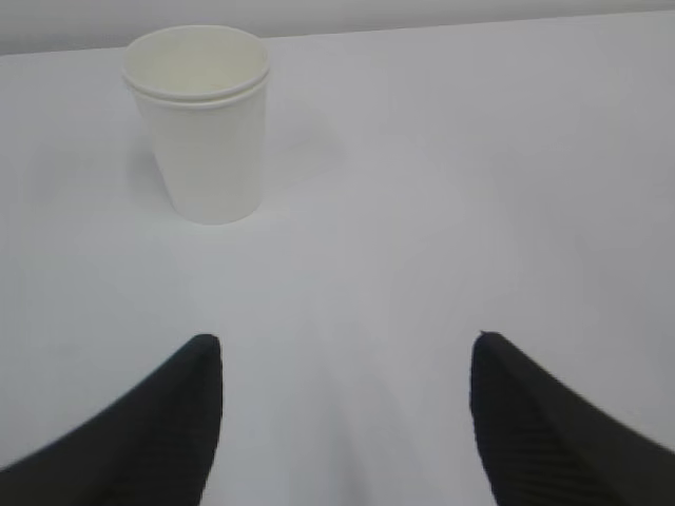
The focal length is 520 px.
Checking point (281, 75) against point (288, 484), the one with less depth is point (288, 484).
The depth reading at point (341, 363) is 24 cm.
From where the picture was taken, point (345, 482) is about 20 cm away.
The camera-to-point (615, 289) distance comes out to 28 cm.
